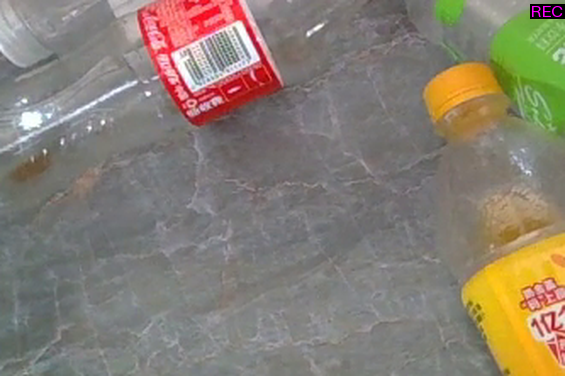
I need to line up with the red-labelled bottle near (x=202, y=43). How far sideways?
45mm left.

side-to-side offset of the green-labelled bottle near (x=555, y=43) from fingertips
93mm right.

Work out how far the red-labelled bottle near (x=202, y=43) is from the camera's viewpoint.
284mm.

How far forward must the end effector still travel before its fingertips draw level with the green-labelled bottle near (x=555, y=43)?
163mm.

